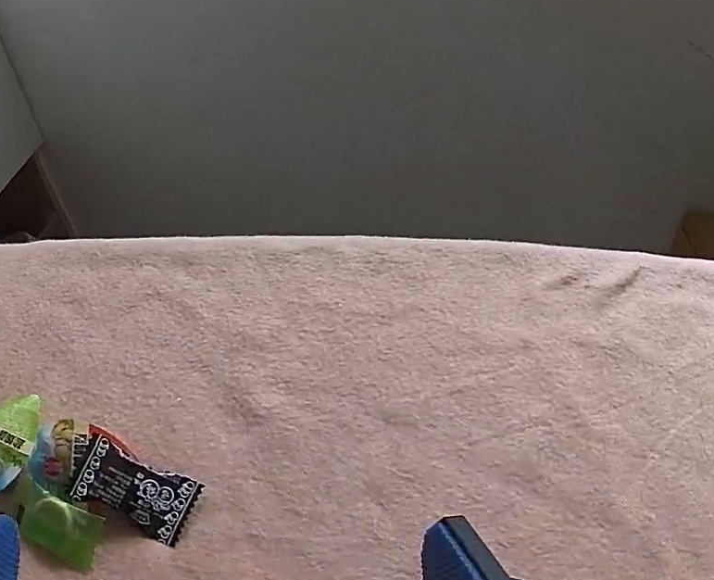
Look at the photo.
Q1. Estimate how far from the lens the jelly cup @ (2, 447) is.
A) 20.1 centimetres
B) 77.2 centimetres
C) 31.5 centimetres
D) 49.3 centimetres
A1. A)

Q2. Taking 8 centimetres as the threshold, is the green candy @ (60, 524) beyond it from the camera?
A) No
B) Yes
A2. B)

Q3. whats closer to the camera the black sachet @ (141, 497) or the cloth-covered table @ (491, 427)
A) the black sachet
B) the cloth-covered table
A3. A)

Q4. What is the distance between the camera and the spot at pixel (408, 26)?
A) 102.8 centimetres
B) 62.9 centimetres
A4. B)

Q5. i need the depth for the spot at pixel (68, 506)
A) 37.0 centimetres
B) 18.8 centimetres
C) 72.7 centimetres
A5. B)

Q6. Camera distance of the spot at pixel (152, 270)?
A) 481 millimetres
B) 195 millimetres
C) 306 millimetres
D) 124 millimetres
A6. C)

